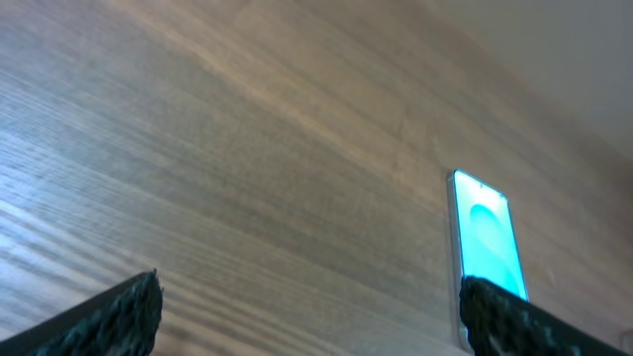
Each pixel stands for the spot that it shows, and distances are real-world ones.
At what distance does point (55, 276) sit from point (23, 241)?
0.018m

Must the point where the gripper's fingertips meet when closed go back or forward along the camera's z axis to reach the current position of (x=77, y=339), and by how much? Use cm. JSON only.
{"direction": "back", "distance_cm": 3.1}

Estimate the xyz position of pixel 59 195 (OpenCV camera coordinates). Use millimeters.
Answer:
(-109, 7, 134)

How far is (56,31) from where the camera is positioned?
0.167 meters

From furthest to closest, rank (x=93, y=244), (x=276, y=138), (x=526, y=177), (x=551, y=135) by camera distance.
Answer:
(x=551, y=135) > (x=526, y=177) > (x=276, y=138) > (x=93, y=244)

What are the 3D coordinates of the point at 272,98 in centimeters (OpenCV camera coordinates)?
(-3.1, -5.6, 22.2)

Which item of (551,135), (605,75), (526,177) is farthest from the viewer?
(605,75)

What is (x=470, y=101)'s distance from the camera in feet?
1.255

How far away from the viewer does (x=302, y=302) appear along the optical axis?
0.540 ft

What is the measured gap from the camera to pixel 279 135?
0.687 ft

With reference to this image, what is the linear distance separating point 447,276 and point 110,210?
0.210m

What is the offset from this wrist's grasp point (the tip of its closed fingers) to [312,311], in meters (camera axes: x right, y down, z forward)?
(-0.002, 0.035, 0.070)

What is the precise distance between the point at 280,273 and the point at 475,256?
0.161m

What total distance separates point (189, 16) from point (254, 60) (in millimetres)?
52

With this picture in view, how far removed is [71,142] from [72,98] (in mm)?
26

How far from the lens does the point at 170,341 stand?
0.425 feet

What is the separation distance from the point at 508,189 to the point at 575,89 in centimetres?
34.2

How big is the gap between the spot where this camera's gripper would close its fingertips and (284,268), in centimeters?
7.6

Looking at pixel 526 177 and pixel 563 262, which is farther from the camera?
pixel 526 177

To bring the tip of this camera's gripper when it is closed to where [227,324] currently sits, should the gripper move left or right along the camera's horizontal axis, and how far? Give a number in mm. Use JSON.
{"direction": "left", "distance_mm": 39}

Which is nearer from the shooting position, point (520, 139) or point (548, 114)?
point (520, 139)

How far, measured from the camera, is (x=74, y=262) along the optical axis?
12.6 cm

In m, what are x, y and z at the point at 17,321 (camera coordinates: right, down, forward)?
(-0.104, 0.050, 0.111)

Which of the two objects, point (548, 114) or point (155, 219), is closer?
point (155, 219)

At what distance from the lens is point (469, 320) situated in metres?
0.098

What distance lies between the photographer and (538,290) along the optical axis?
27.2 centimetres

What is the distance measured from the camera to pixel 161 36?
200mm
